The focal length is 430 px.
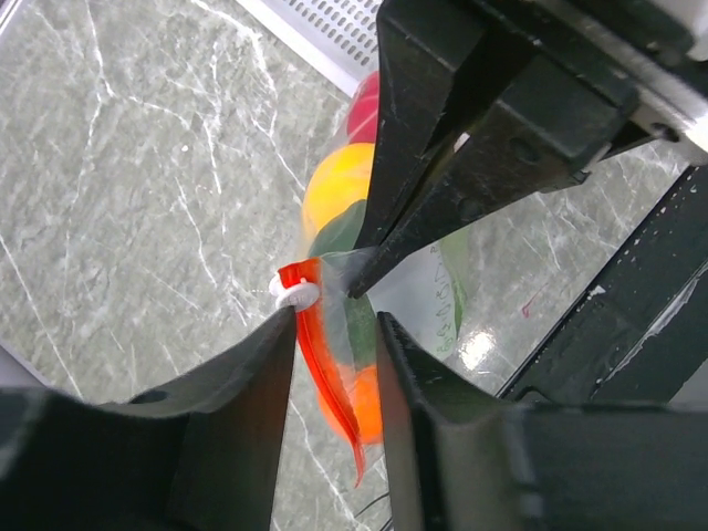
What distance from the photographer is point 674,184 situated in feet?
1.365

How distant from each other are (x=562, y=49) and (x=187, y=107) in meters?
0.487

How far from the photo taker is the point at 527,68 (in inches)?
3.10

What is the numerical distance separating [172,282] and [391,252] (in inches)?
15.88

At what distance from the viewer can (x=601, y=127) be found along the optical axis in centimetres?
7.8

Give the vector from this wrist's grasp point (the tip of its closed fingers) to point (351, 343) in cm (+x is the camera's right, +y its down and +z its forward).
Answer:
(0.5, 1.8, 5.7)

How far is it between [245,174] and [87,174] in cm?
19.5

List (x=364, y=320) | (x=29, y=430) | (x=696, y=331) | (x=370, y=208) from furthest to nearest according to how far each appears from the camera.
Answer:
1. (x=696, y=331)
2. (x=364, y=320)
3. (x=370, y=208)
4. (x=29, y=430)

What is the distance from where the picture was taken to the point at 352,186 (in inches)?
8.57

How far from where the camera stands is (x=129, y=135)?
496 mm

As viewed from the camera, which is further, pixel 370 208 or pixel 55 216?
pixel 55 216

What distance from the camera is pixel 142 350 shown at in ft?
1.628

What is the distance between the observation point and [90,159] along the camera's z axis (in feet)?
1.655

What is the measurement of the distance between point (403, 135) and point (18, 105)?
602 millimetres

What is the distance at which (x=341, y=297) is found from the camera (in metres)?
0.179

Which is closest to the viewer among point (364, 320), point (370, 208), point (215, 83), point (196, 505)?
point (196, 505)

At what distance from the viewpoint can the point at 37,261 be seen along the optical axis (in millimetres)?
516

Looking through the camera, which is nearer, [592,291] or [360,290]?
[360,290]

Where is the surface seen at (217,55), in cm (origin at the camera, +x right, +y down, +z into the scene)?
(-15.1, -23.7, 48.0)

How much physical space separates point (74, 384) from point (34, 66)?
1.258 ft

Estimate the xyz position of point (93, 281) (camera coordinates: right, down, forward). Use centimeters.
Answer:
(-30.5, 1.6, 50.5)

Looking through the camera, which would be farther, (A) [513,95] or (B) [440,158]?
(B) [440,158]

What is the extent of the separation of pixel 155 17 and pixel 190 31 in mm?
48

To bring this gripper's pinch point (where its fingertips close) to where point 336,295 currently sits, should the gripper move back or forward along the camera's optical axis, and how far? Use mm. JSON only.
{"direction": "forward", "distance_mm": 27}

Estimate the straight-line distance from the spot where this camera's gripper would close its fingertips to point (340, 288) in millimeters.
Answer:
27

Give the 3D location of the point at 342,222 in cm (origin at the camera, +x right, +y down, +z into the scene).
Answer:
(-0.5, -2.2, 20.6)

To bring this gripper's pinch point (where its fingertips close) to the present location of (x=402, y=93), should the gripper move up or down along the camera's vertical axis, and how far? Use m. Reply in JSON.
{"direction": "up", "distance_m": 0.059}
